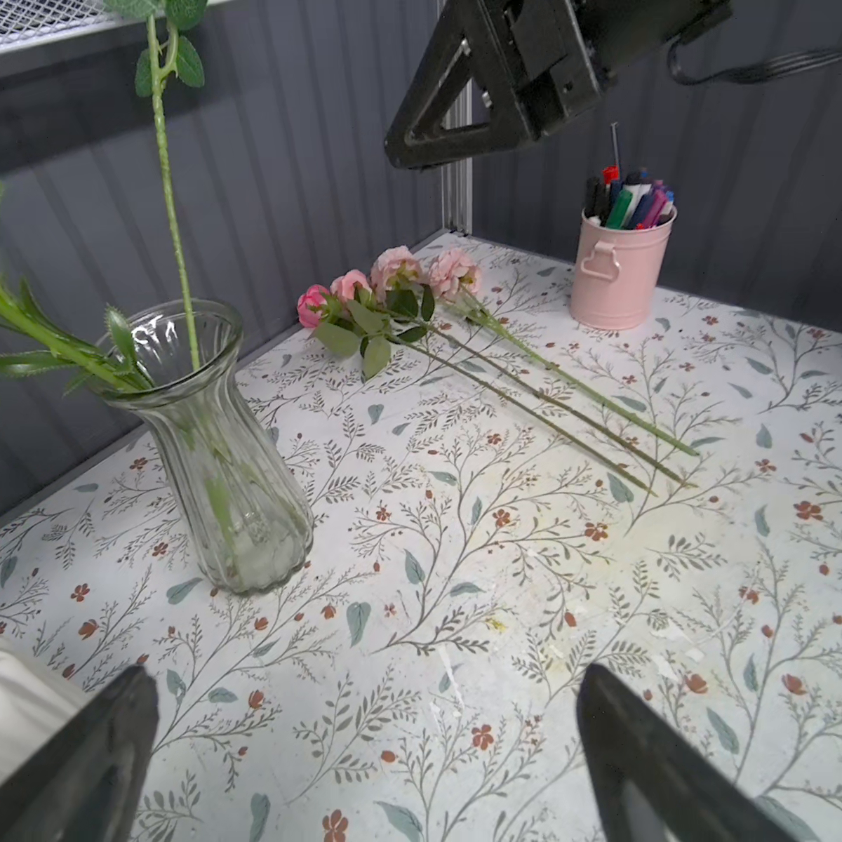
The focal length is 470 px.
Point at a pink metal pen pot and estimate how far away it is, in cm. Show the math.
Location: (621, 258)
Opposite edges: (610, 329), (626, 230)
Size in the image = √((626 − 610)² + (329 − 230)²) = 100 px
True size ≈ 10.8 cm
Distance from the camera = focal length × true size ÷ size in the image = 470 × 10.8 ÷ 100 = 50.8 cm
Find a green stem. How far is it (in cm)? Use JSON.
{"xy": [153, 42], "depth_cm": 27.1}
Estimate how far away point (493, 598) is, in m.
0.37
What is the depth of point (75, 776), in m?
0.07
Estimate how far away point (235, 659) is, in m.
0.36
